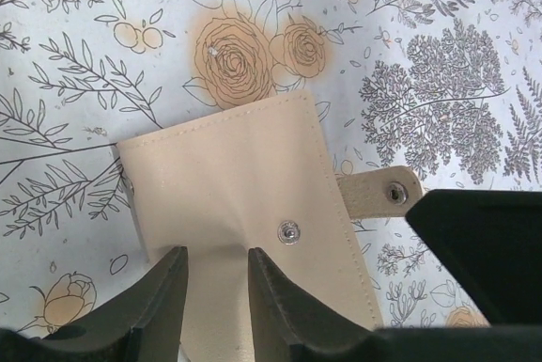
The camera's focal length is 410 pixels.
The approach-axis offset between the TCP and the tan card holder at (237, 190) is two centimetres.
